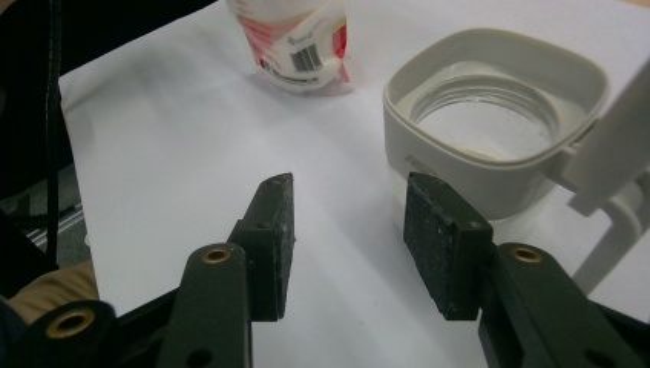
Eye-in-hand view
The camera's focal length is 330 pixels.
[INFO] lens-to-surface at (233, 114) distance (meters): 0.325
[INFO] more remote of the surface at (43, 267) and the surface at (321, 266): surface at (43, 267)
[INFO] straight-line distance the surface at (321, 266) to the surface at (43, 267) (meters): 0.425
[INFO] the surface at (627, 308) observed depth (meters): 0.164
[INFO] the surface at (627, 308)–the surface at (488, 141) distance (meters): 0.125
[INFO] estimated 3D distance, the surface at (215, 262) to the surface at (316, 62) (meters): 0.238
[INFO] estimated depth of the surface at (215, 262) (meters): 0.067
